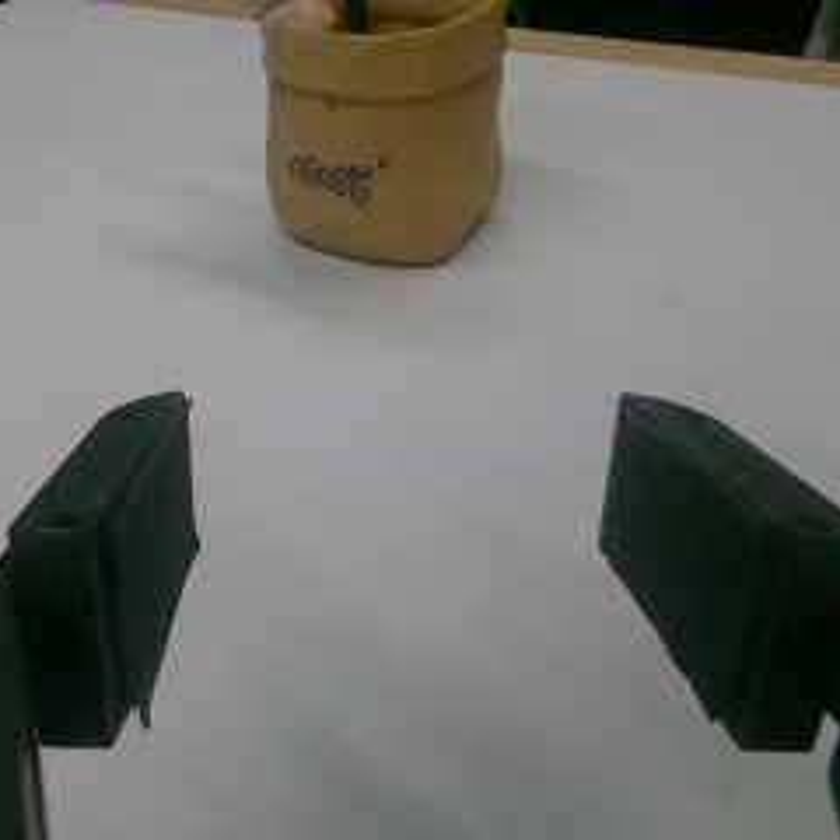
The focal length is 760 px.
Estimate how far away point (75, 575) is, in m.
0.069
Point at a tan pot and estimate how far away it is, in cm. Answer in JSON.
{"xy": [383, 96], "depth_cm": 22.4}
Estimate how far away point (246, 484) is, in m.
0.201
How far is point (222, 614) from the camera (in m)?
0.173
